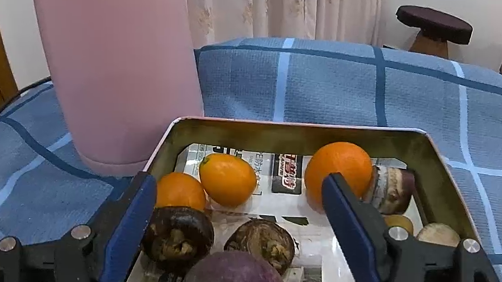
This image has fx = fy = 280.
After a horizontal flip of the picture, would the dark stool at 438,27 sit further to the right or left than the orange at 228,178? Left.
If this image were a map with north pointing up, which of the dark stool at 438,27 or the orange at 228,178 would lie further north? The dark stool.
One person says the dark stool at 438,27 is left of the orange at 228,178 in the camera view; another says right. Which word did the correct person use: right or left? Right.
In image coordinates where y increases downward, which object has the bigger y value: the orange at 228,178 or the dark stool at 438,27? The orange.
